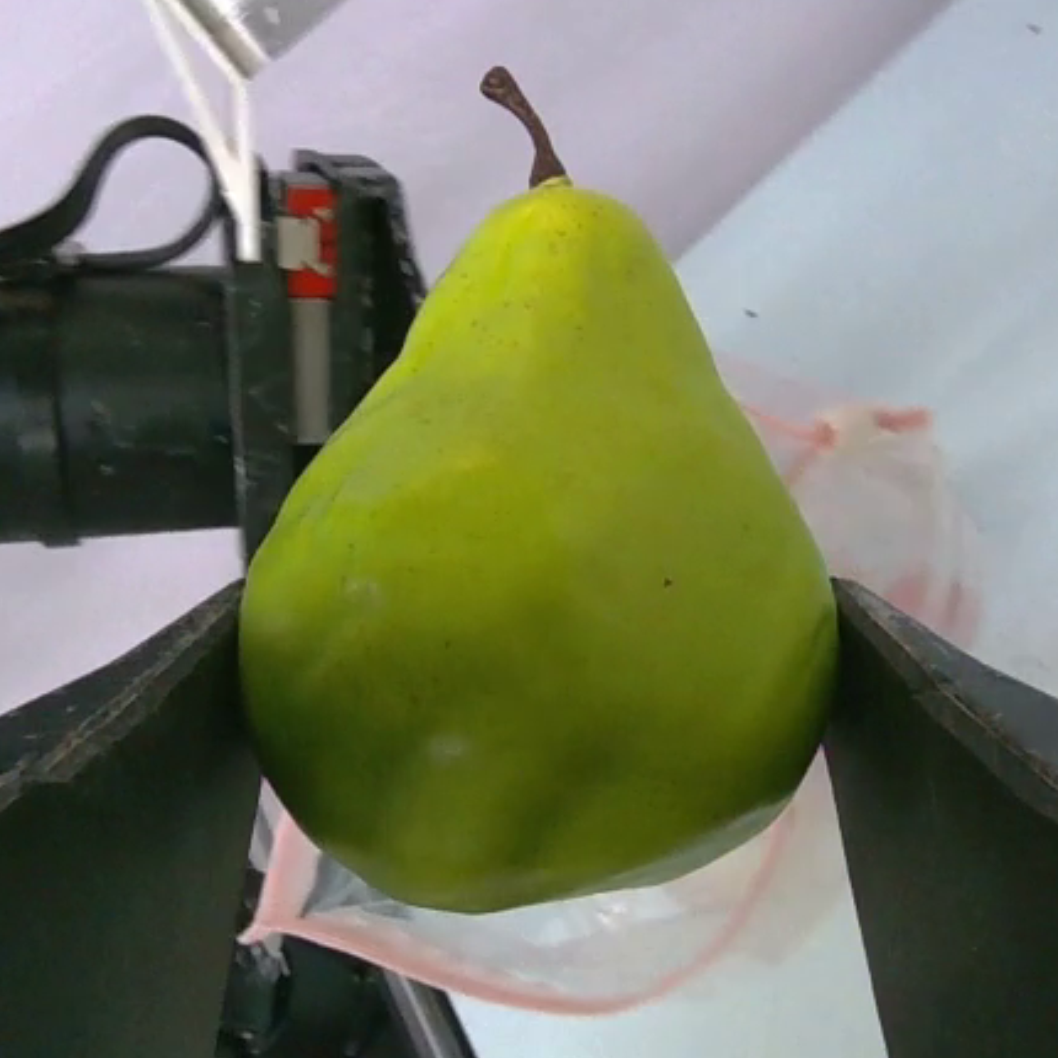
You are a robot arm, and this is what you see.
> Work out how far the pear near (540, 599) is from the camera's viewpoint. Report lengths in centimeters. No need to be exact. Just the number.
10
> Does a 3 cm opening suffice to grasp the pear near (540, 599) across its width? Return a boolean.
False
